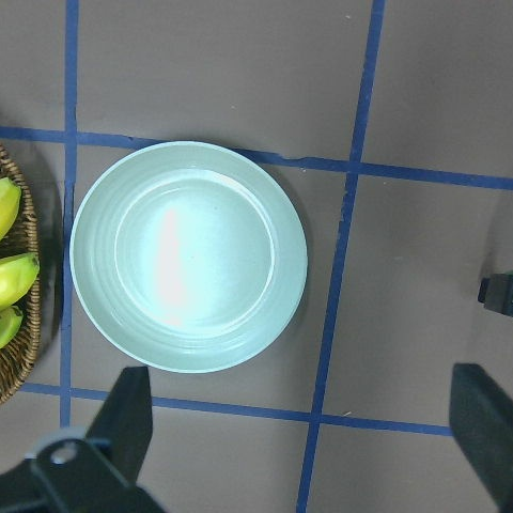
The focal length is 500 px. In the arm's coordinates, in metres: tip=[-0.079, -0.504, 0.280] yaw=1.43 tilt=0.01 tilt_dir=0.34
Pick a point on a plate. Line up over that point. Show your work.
Plate: at (189, 253)
Going straight down, the gripper lands at: (283, 233)
Error right in the image ≈ -0.081 m
Error up in the image ≈ -0.018 m
Image right, in the arm's axes = (cos(yaw), sin(yaw)) = (cos(1.43), sin(1.43)) = (0.140, 0.990)
Image up, in the arm's axes = (-sin(yaw), cos(yaw)) = (-0.990, 0.140)
Move = error right · image right + error up · image up = -0.081 · (0.140, 0.990) + (-0.018) · (-0.990, 0.140) = (0.006, -0.083) m
New position = tip + move = (-0.079, -0.504) + (0.006, -0.083) = (-0.073, -0.587) m
Distance to move = √(0.006² + (-0.083)²) = 0.083 m
Lined up to begin with (within 0.02 m)? 0.083 ≥ 0.02, so no
